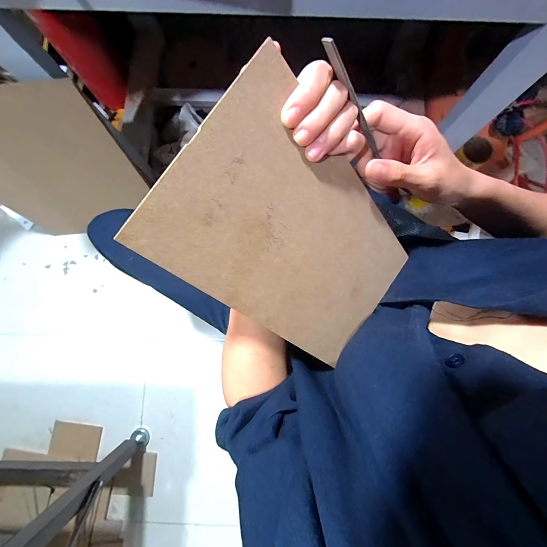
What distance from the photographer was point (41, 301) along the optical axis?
977mm

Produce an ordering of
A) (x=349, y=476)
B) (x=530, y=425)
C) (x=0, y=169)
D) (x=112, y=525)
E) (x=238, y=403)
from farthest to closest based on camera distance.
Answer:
(x=112, y=525)
(x=0, y=169)
(x=238, y=403)
(x=349, y=476)
(x=530, y=425)

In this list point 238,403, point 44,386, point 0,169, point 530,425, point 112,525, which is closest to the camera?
point 530,425

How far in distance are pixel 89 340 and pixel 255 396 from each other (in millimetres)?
910

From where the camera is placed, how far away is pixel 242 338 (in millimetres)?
264

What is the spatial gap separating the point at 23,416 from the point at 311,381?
1.197 metres

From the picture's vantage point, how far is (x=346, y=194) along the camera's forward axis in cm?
23.1

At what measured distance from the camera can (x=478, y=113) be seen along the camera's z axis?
0.605 meters

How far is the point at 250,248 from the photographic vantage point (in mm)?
198

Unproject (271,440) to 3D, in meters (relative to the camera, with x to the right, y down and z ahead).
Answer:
(-0.002, 0.141, 0.225)

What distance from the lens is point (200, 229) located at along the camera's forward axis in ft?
0.573

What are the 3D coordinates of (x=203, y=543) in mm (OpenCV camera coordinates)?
(-230, 887, 874)

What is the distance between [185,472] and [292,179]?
1.060m

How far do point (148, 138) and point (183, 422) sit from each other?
96.8 cm

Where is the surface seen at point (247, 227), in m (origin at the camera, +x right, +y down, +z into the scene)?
(-0.018, -0.033, 0.192)

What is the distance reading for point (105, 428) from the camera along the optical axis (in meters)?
0.908

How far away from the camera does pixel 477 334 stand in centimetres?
19.4

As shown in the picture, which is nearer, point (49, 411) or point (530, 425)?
point (530, 425)

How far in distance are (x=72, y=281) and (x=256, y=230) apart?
107.5 cm

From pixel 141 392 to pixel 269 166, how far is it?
100.6cm

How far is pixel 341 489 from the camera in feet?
0.535

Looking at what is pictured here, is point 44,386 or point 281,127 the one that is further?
point 44,386
